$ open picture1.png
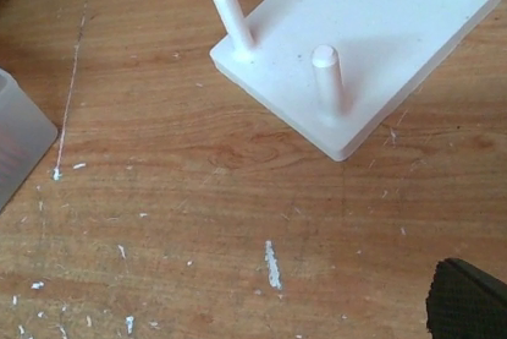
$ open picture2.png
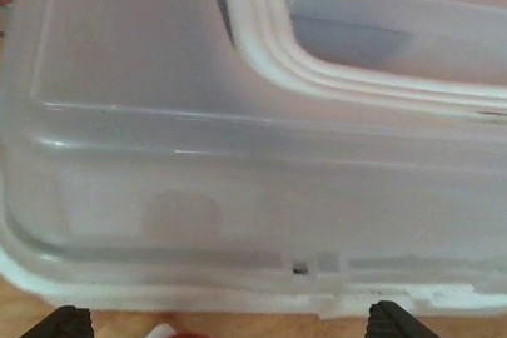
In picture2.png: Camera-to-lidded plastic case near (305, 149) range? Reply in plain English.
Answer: Around 4.6 inches.
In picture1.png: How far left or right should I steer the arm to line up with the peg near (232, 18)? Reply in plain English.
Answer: Approximately 0.5 inches right.
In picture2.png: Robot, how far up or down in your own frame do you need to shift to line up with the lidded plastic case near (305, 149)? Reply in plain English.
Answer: Approximately 0.8 inches up.
